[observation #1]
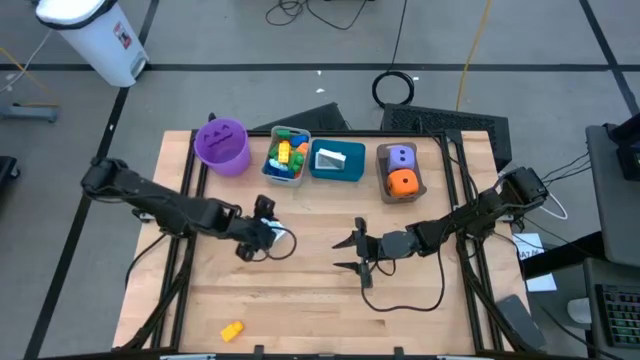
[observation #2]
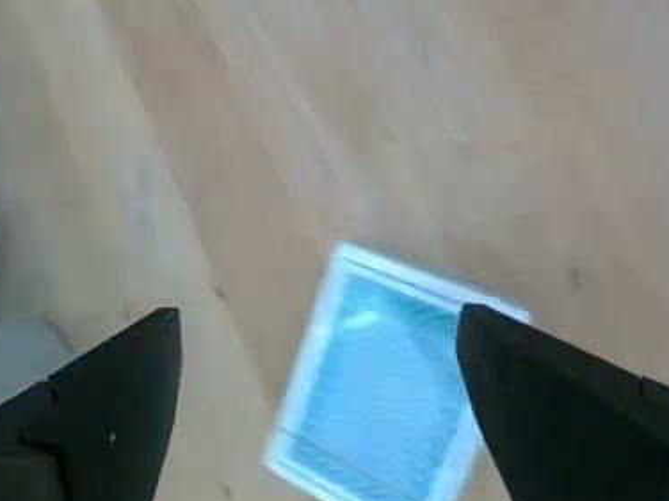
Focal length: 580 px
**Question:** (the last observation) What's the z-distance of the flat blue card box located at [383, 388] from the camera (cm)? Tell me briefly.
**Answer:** The flat blue card box located at [383, 388] sits about 19.2 cm away.

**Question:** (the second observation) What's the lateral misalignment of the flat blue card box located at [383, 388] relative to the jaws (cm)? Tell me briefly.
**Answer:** My estimate is 3.0 cm to the right.

